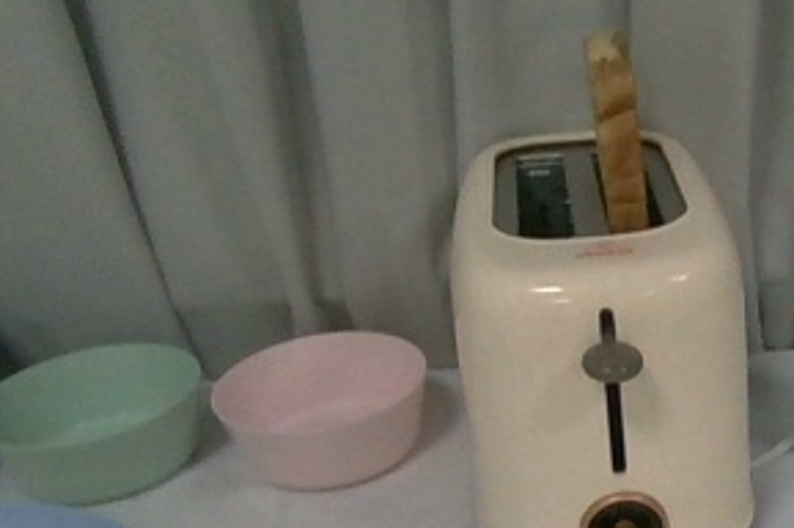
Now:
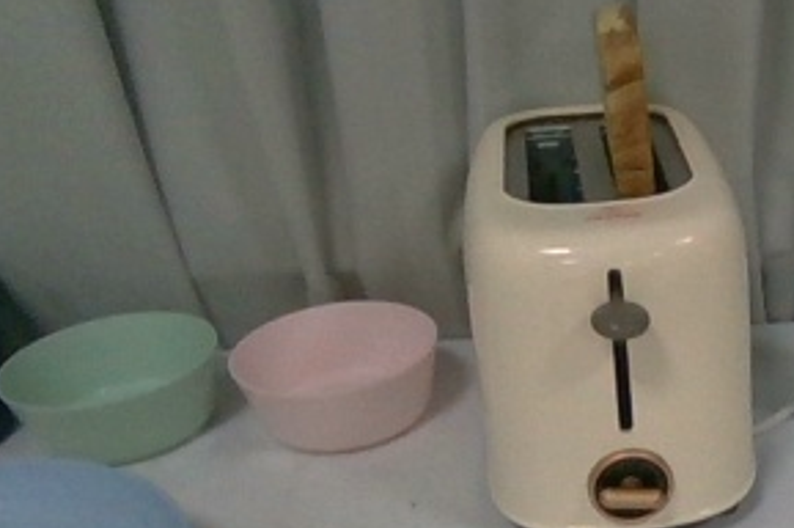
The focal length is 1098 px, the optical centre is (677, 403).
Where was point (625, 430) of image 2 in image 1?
[617, 473]
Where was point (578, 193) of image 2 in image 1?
[569, 225]
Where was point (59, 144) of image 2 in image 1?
[36, 173]
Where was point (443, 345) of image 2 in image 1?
[433, 375]
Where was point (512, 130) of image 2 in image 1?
[501, 159]
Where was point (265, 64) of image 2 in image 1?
[247, 92]
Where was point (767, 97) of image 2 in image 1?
[764, 123]
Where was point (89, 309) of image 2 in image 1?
[69, 340]
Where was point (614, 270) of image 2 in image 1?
[605, 310]
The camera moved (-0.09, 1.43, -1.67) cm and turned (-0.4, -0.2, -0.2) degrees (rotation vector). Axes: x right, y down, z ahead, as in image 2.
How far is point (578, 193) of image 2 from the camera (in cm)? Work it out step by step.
Match in image 1: (569, 225)
Lens distortion: small
With the camera's turn undone = (569, 225) rotated by (0.4, 0.2, 0.2) degrees = (573, 217)
Shift in y = 217 - 193 = 24 px
Pixels from centre = 217 - 403 = -186 px
Depth = (focal length * move down - pixels from centre * move ahead) / shift = (1098 * 1.43 - (-186) * (-1.67)) / 24 = (1570.14 - 310.62) / 24 = 1259.52 / 24 = 52.5 cm
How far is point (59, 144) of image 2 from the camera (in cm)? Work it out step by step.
Match in image 1: (36, 173)
Lens distortion: small
With the camera's turn undone = (36, 173) rotated by (0.4, 0.2, 0.2) degrees = (41, 163)
Shift in y = 163 - 144 = 19 px
Pixels from centre = 163 - 403 = -240 px
Depth = (focal length * move down - pixels from centre * move ahead) / shift = (1098 * 1.43 - (-240) * (-1.67)) / 19 = (1570.14 - 400.8) / 19 = 1169.34 / 19 = 61.5 cm
